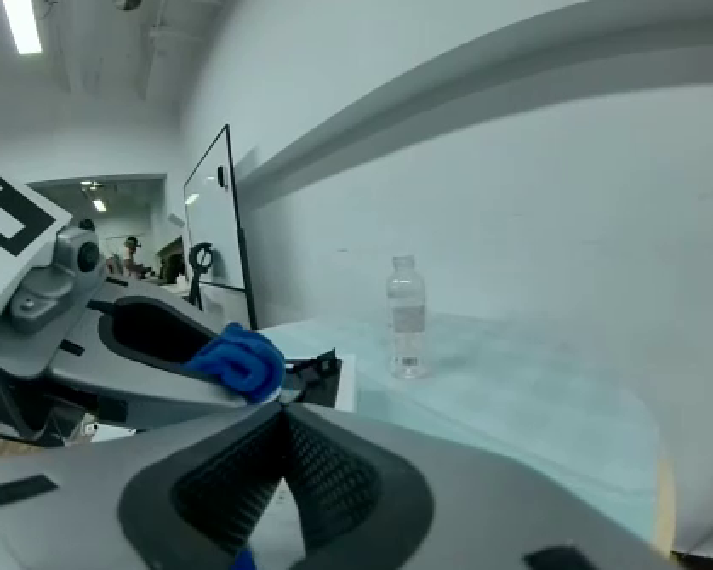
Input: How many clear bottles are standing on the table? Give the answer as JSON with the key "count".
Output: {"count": 1}
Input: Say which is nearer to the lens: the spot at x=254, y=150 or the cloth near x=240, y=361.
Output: The cloth near x=240, y=361.
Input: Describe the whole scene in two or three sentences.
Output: Two grey gripper arms with black padding reach over a table with a pale blue-green surface, and one of them has a bunched blue item at its jaws. A transparent bottle stands on the table in front of a plain white wall. Farther back on the left are a whiteboard and an opening into another area where a person can be seen.
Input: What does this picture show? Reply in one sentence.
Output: A robot gripper's view of a table by a white wall, with a clear bottle standing on it and a second gripper holding something blue and soft.
